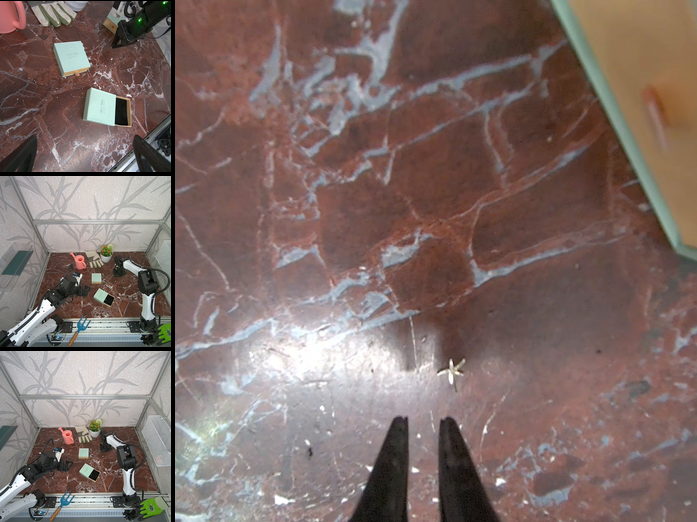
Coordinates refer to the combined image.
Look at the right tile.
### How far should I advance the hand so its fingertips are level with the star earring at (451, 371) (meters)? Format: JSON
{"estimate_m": 0.02}

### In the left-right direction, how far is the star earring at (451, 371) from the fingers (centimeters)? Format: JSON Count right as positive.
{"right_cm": 1}

